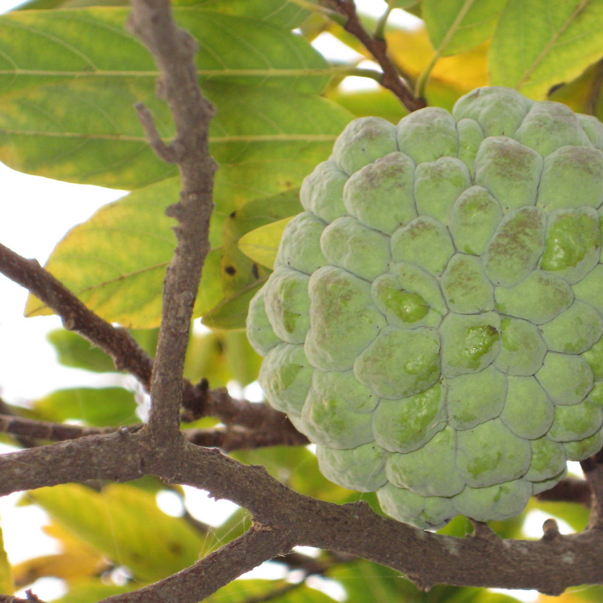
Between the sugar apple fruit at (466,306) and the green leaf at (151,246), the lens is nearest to the sugar apple fruit.
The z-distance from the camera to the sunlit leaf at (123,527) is 12.7 inches.
